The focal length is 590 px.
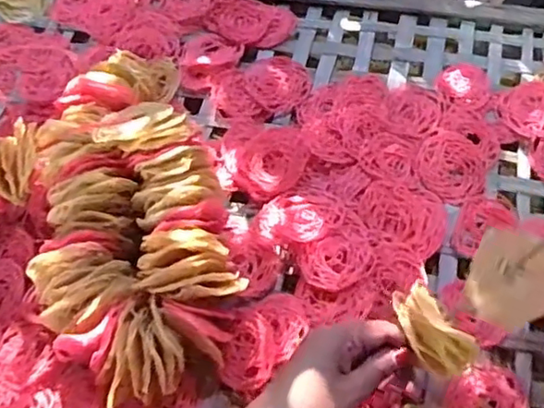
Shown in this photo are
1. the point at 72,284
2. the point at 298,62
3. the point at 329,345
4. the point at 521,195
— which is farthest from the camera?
the point at 298,62

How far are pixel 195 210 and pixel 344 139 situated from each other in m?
0.17

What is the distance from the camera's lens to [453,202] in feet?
1.84

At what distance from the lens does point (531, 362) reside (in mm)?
494

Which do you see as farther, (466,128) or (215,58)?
(215,58)

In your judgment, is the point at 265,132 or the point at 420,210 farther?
the point at 265,132

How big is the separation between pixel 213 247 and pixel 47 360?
178 millimetres

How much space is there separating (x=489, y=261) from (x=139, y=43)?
1.527 feet

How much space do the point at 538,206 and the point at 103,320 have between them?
0.41 meters

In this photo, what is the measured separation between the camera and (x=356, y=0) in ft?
2.25

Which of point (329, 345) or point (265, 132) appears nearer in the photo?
point (329, 345)

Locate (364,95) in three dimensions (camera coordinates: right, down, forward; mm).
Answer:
(98, -115, 608)

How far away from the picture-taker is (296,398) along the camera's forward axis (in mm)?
403

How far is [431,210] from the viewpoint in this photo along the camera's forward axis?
54.4cm

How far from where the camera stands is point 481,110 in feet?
1.97

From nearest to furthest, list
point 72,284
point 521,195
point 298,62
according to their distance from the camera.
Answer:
point 72,284
point 521,195
point 298,62

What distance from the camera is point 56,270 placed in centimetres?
50.4

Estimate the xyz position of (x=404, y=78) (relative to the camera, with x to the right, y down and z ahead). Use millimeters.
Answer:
(148, -139, 632)

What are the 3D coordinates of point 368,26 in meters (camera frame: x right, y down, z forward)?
(0.114, -0.211, 0.673)

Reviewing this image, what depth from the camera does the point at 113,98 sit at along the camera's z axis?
57.0 cm

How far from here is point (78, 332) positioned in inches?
19.37

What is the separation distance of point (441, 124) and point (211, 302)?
0.937 ft

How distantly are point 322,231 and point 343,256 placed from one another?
1.24 inches
